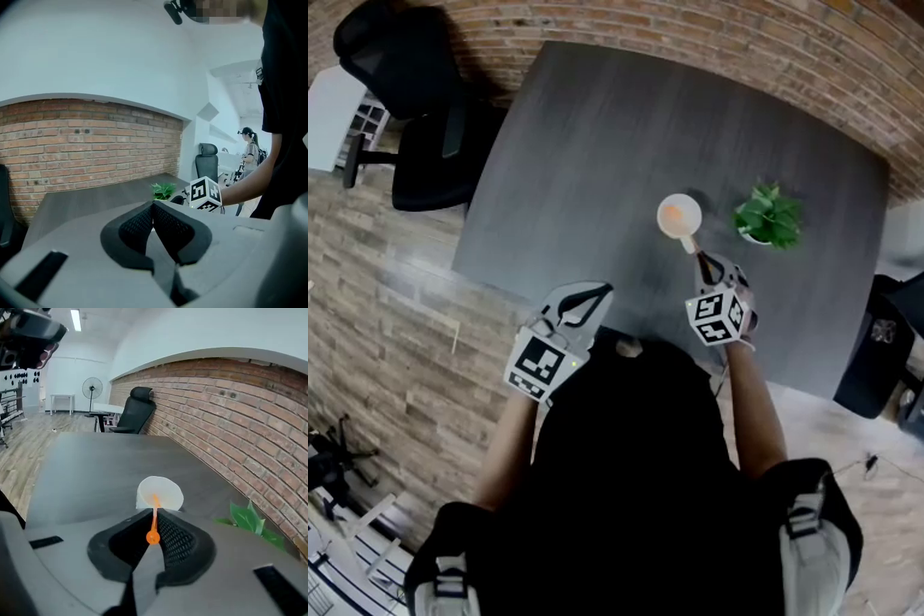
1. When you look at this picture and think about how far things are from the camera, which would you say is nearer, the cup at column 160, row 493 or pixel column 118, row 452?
The cup at column 160, row 493.
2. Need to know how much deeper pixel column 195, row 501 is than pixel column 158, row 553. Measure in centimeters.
Approx. 15.8cm.
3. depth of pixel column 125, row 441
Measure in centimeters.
Approx. 57.4cm.
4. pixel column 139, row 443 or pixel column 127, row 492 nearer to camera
Pixel column 127, row 492.
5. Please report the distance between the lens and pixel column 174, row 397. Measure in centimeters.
Approx. 79.5cm.
